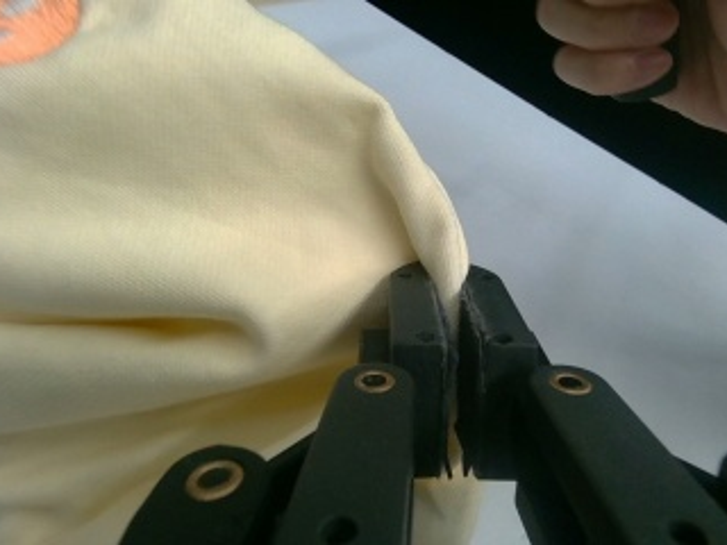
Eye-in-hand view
Query: Verify: the spot at pixel 391,237 has smaller depth from the camera than the spot at pixel 17,339. Reply YES or NO.
Result: NO.
Query: How far does the cloth at 178,260 lie from the point of view of this shot in cm?
Result: 9.5 centimeters.
Query: Figure out whether the spot at pixel 96,175 or the spot at pixel 410,255 is nearer the camera.
Result: The spot at pixel 96,175.
